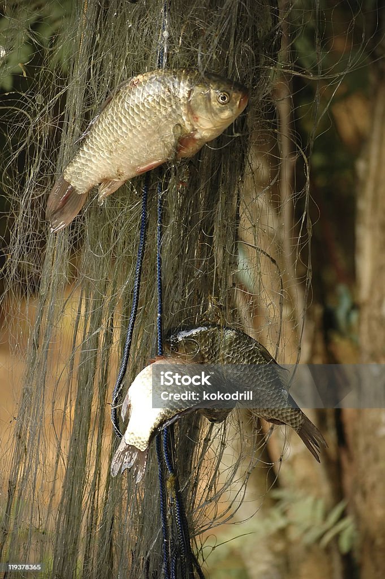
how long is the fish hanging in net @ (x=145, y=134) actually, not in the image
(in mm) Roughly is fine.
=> I make the fish hanging in net @ (x=145, y=134) about 176 millimeters.
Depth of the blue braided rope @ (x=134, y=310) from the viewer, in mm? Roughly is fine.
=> The depth is 759 millimeters.
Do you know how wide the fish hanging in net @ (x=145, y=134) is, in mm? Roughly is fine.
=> Approximately 69 millimeters.
